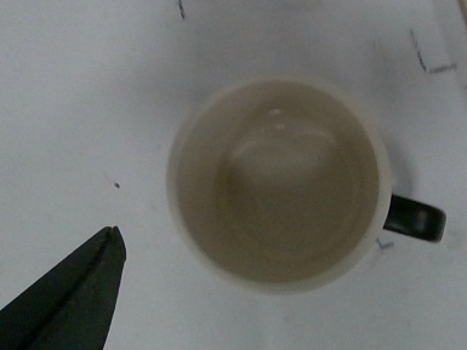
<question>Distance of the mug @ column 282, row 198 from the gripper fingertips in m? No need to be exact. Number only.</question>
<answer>0.18</answer>
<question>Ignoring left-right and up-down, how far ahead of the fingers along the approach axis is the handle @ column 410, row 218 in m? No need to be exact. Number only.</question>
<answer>0.09</answer>
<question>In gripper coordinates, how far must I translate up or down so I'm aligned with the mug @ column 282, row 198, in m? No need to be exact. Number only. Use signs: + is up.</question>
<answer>-0.11</answer>
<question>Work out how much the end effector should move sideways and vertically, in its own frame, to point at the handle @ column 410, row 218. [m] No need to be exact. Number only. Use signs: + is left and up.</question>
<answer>[-0.05, -0.07]</answer>
